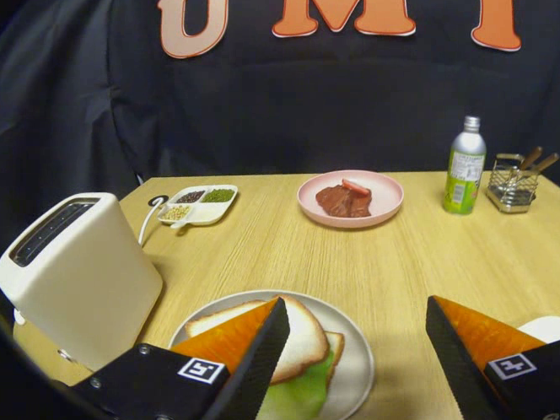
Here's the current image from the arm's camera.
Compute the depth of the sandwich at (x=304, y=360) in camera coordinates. 0.209 m
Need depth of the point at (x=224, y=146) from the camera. 0.895 m
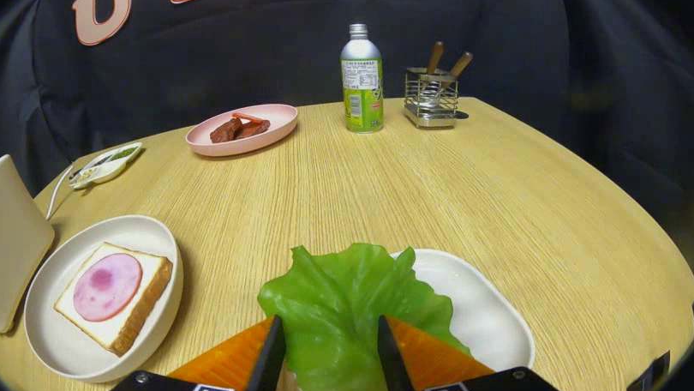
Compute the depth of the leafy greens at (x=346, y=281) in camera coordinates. 0.158 m
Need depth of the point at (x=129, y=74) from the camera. 0.584 m
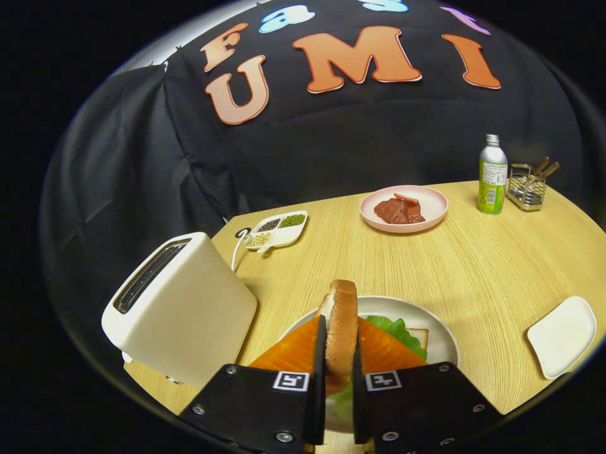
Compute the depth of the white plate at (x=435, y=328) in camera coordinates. 0.168 m
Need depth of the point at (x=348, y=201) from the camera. 0.614 m
